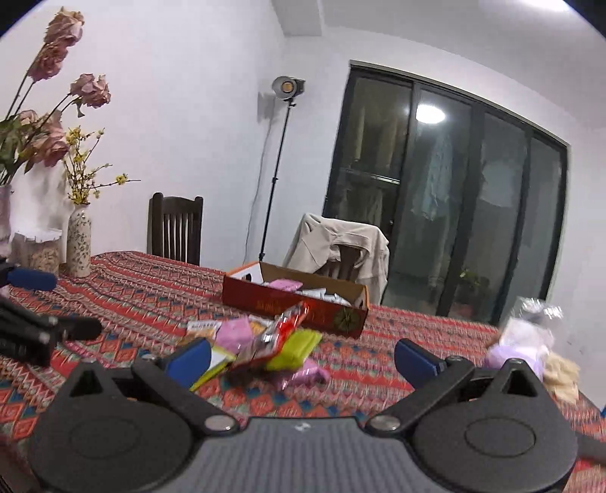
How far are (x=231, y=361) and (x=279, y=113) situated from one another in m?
1.988

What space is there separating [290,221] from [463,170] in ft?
4.910

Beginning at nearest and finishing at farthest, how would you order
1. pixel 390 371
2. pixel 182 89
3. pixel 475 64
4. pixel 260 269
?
1. pixel 390 371
2. pixel 260 269
3. pixel 182 89
4. pixel 475 64

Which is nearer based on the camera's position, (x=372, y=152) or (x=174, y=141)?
(x=174, y=141)

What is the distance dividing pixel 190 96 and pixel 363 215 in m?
1.574

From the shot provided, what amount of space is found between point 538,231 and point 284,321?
8.928 feet

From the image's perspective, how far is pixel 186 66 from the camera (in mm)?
892

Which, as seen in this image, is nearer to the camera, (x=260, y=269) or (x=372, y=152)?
(x=260, y=269)

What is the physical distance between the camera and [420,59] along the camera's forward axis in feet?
5.640

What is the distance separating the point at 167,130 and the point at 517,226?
2.628 m

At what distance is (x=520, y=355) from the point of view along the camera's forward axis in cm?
42.3

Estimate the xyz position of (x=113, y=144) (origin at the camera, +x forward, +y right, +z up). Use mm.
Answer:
(693, -627, 424)

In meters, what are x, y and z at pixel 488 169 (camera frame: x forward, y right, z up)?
(1.908, 1.559, 0.885)

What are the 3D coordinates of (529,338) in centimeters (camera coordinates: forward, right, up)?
(44.3, 47.5, -13.6)

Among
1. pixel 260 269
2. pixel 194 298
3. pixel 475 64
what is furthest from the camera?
pixel 475 64

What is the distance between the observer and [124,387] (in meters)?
0.073

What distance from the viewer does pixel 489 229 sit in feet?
6.568

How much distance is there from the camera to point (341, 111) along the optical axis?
6.389 ft

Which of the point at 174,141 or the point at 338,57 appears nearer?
the point at 174,141

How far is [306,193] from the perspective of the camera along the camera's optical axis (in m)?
2.019

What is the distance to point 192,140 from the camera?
1.143 meters

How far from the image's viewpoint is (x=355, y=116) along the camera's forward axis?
2.019 m

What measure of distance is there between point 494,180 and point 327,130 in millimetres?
1476
